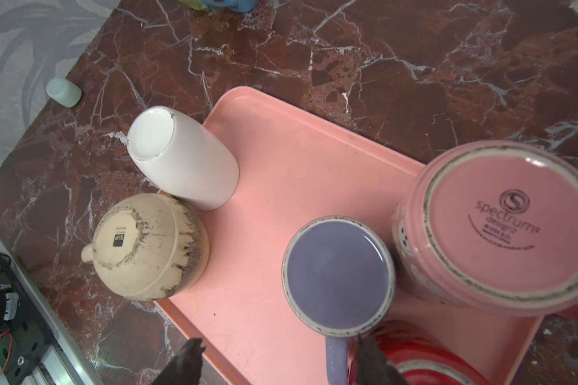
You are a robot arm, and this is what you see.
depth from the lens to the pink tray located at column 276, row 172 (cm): 29.1
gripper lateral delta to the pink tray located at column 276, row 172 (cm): 0.3 left
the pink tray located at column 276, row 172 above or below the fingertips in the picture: above
